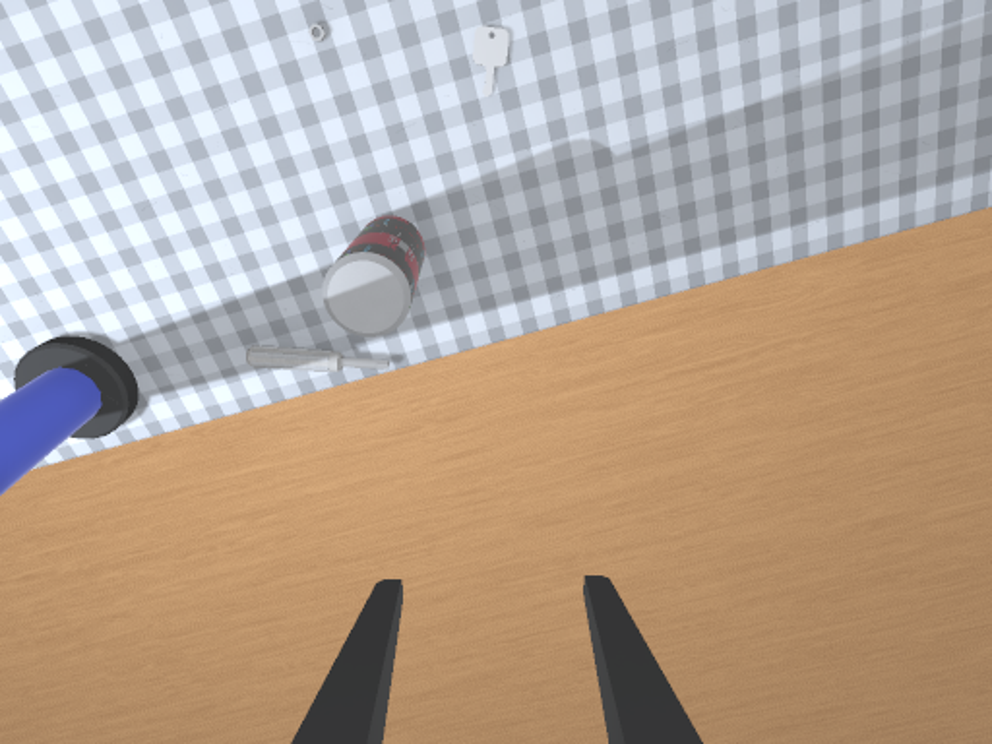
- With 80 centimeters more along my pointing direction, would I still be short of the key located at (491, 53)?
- Nope
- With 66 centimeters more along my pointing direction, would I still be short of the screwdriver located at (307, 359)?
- Nope
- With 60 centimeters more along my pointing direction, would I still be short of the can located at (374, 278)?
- Nope
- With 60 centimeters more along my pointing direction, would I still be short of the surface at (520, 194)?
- Nope
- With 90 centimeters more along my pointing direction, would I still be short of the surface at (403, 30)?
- Nope
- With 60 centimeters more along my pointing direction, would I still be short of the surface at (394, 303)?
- Nope
